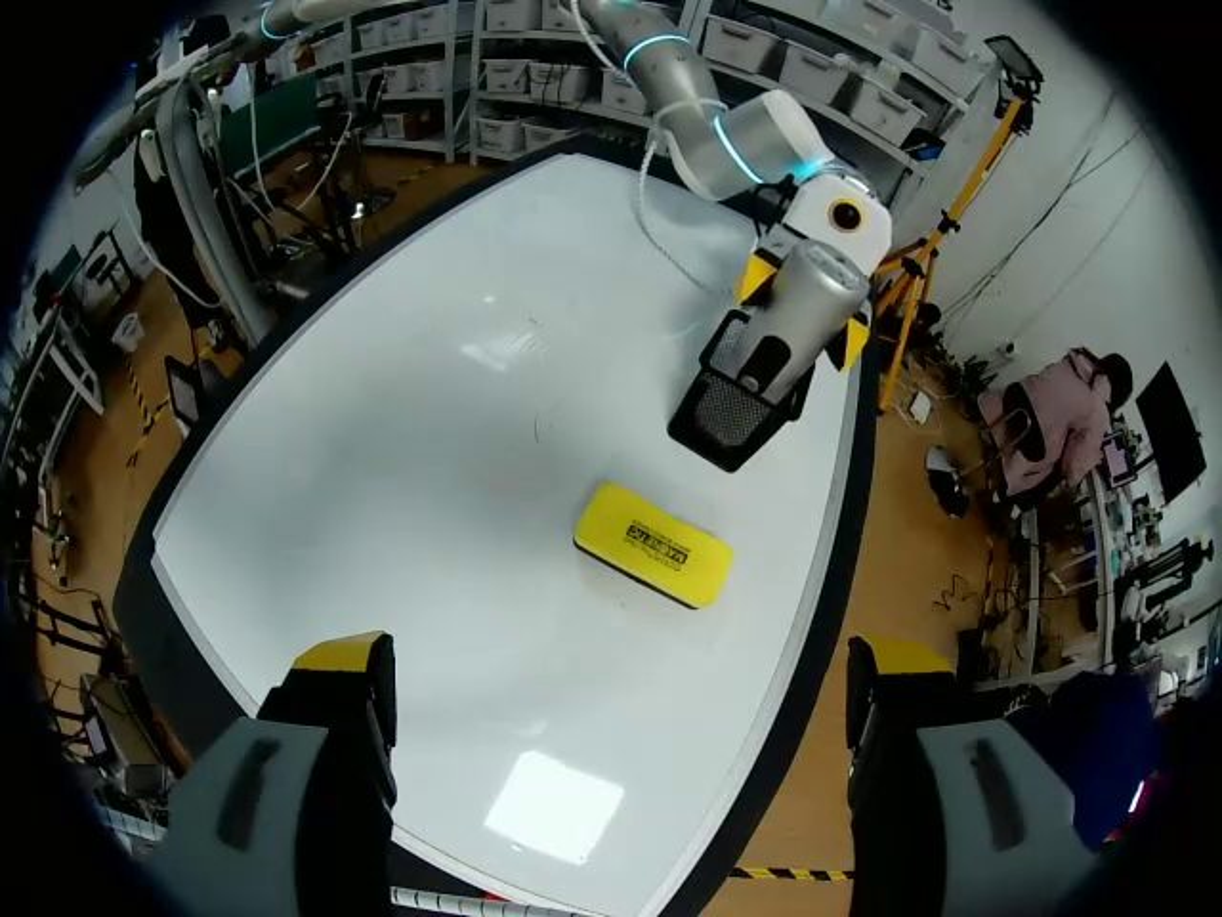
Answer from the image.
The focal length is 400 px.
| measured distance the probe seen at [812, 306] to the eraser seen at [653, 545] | 18.3 cm |
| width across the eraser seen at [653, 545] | 5.0 cm |
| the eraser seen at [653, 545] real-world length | 11.1 cm |
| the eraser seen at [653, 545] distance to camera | 27.4 cm |
